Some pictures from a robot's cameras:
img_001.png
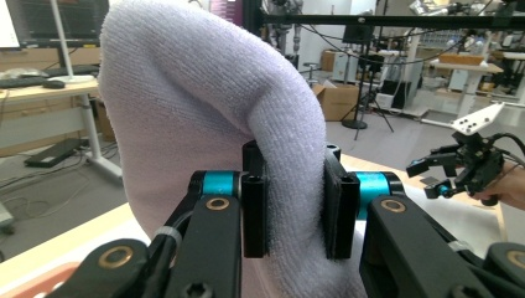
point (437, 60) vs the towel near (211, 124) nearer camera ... The towel near (211, 124)
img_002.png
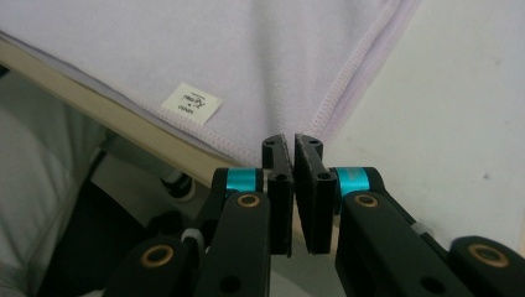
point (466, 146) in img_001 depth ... 42.9 centimeters
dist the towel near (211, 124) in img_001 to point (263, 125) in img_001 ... 2.2 centimeters
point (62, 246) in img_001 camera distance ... 39.2 centimeters
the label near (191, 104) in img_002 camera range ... 16.9 centimeters
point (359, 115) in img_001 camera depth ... 299.2 centimeters
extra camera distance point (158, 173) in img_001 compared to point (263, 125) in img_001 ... 3.1 centimeters
